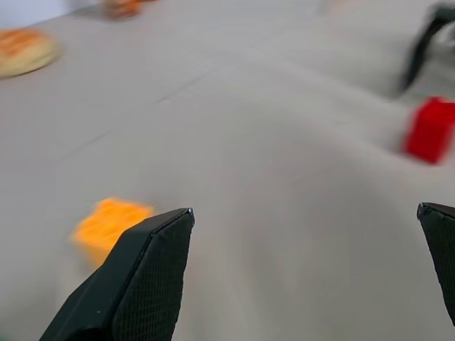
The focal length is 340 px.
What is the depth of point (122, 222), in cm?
19.0
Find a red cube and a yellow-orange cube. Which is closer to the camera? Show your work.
Red cube: at (438, 118), depth ≈ 25.5 cm
Yellow-orange cube: at (97, 234), depth ≈ 18.6 cm
Depths: 18.6 < 25.5
Closer to the camera: yellow-orange cube
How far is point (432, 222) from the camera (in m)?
0.09
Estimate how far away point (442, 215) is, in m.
0.09
